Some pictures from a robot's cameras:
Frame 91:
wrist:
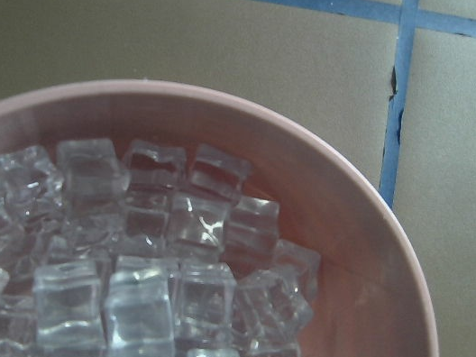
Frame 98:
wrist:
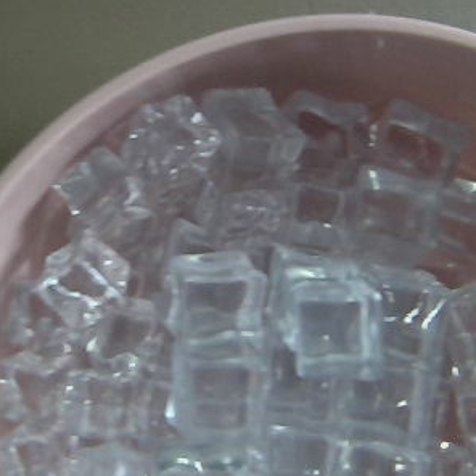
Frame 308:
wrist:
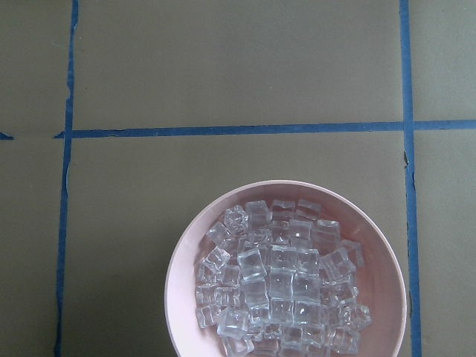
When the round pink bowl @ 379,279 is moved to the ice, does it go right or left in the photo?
left
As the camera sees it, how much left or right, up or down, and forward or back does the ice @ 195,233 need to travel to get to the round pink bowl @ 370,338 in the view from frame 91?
right 6.9 centimeters, then down 4.2 centimeters, then forward 0.0 centimeters
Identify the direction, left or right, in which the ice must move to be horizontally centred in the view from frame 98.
left
